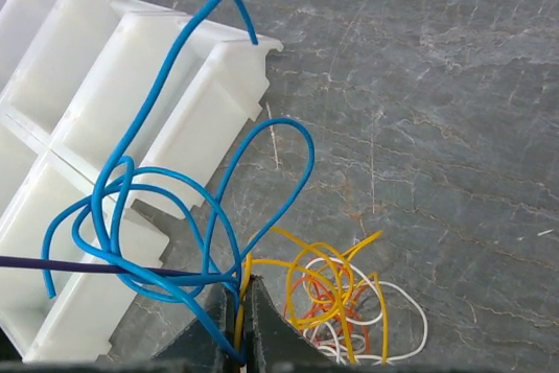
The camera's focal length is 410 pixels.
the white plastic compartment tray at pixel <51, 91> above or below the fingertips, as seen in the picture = Above
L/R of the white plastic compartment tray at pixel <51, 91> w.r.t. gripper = Left
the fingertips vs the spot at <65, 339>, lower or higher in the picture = Higher
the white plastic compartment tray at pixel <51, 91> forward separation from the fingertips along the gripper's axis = 13 in
